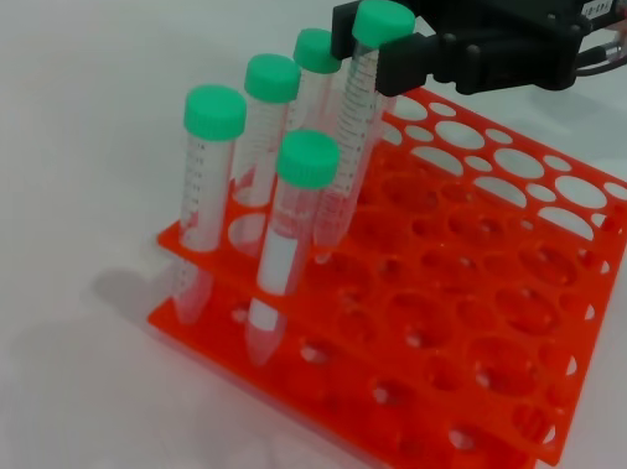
The physical width of the green cap seen at (383, 21) comes out to 2 cm.
The rack seen at (617, 201) appears at a camera distance of 40 cm.
distance from the rack seen at (617, 201) to the green cap seen at (383, 21) is roughly 19 cm
